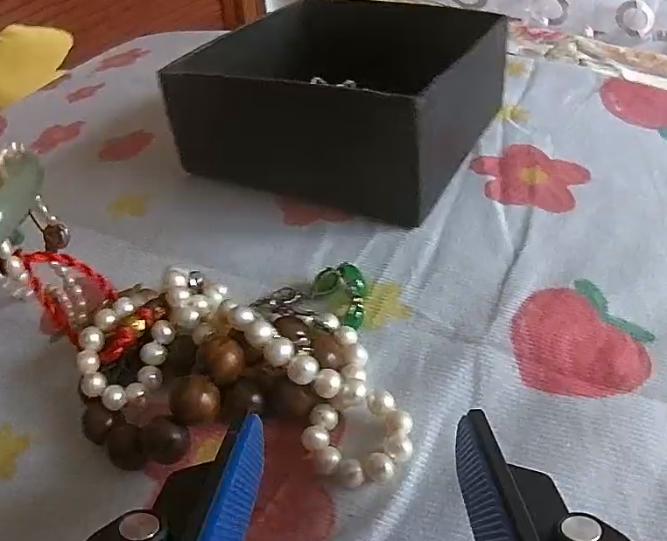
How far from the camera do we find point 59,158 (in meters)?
0.304

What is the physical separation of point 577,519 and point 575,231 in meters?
0.152

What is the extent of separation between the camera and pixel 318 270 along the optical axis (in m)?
0.200

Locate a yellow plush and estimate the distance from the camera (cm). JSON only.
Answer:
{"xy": [12, 70], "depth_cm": 61.8}

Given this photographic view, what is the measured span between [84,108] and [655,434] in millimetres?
403

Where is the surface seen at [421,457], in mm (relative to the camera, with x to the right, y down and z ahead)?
(23, 51, 138)

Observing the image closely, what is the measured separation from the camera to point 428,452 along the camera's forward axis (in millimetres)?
139

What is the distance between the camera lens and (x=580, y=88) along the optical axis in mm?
308

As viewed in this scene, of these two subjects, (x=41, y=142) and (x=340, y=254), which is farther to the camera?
(x=41, y=142)

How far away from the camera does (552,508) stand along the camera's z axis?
3.15 inches

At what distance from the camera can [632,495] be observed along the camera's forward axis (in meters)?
0.119

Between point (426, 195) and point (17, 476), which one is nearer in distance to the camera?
point (17, 476)

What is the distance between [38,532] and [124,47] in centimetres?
48.2

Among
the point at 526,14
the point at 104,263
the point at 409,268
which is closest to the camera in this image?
the point at 409,268

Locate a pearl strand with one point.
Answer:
[12, 267]

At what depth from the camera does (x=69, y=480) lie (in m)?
0.141

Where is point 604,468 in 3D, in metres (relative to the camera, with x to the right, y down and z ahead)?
(0.074, 0.054, 0.127)

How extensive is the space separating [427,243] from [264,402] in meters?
0.093

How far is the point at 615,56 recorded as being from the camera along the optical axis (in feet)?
3.512
